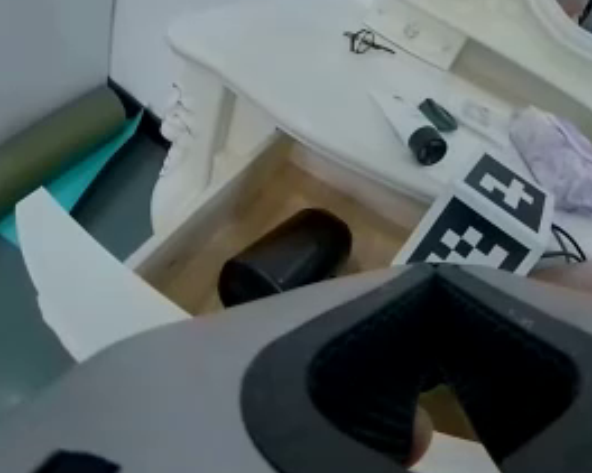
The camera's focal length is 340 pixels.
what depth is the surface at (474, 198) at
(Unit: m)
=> The camera is 0.161 metres from the surface at (474, 198).
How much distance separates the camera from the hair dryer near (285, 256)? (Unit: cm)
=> About 29.1 centimetres from the camera.
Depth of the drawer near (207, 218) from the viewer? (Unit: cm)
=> Somewhere near 32.1 centimetres.
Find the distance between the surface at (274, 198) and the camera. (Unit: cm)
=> It's about 42.3 centimetres away.
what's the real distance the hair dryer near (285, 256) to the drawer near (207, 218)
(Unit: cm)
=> It comes to 8.1 centimetres.
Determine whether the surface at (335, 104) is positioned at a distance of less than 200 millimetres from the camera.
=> no
